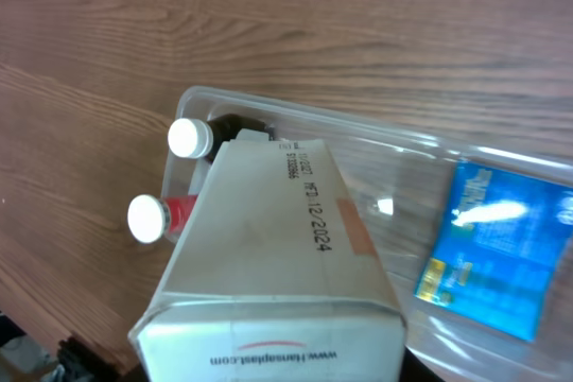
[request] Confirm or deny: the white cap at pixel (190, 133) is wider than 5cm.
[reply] No.
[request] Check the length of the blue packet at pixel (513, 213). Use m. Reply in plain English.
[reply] The longest side of the blue packet at pixel (513, 213) is approximately 0.109m.
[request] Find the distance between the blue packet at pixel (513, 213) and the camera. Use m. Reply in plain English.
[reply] Relative to the camera, the blue packet at pixel (513, 213) sits at a depth of 0.237m.
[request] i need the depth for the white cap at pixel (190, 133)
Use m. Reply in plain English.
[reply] The camera sees the white cap at pixel (190, 133) at a depth of 0.260m.
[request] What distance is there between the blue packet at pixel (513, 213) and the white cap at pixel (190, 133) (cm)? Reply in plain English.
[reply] The distance of the blue packet at pixel (513, 213) from the white cap at pixel (190, 133) is about 23.8cm.
